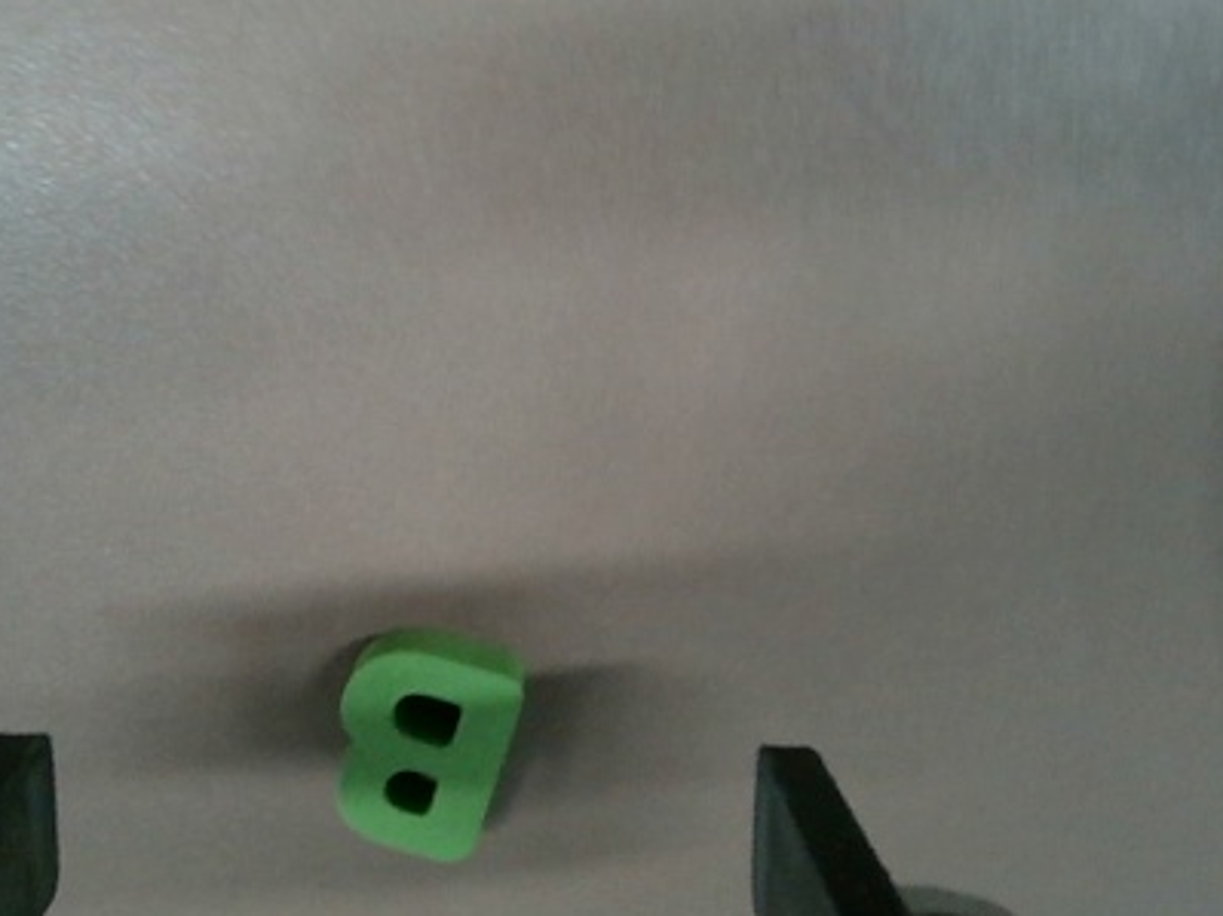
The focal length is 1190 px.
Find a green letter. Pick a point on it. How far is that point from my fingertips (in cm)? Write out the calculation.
Where the fingertips would meet: at (407, 801), depth: about 16.4 cm
Green letter: at (433, 700), depth: about 17.8 cm
Forward = object depth - fingertip depth = 17.8 - 16.4 = 1.4 cm
Right of the fingertips: about 0.3 cm
Down from the fingertips: about -1.0 cm
Total distance = sqrt(forward^2 + right^2 + down^2) = sqrt(1.4^2 + 0.3^2 + (-1.0)^2) = 1.7 cm
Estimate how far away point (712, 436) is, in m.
0.170
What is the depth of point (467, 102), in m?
0.163
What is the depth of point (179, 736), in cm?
18.1
